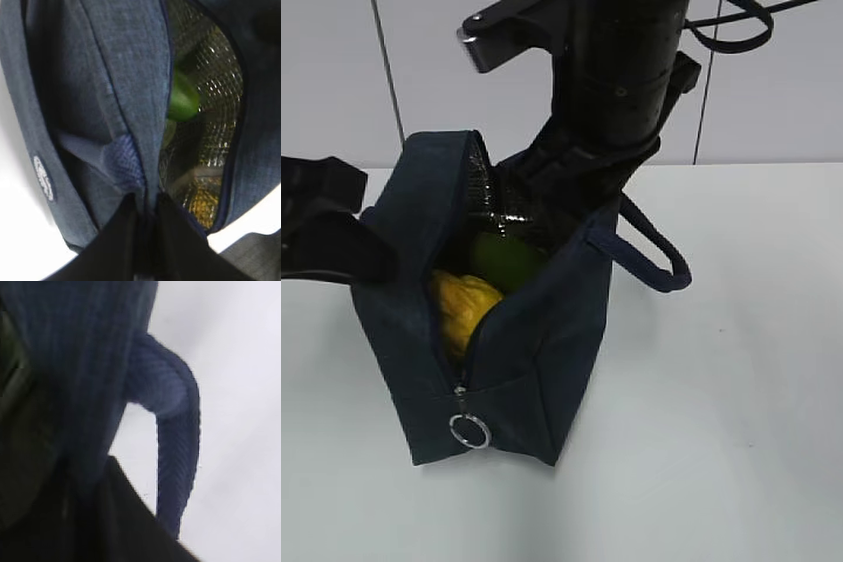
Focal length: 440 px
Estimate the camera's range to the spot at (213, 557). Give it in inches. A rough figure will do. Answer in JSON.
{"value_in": 14}
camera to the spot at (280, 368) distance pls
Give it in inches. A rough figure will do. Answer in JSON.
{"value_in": 14}
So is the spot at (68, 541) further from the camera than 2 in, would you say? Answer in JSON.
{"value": true}
